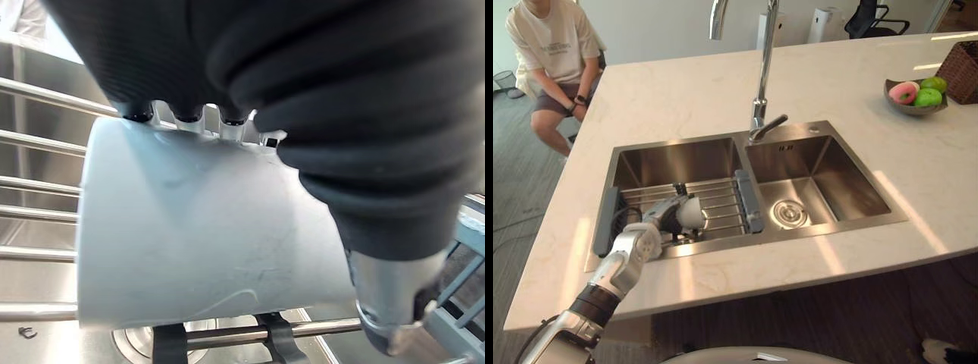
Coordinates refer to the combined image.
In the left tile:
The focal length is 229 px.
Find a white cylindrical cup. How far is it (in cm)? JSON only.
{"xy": [197, 242], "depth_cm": 8.6}
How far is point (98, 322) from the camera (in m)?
0.085
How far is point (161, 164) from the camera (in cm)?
8.8
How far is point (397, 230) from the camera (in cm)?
5.8
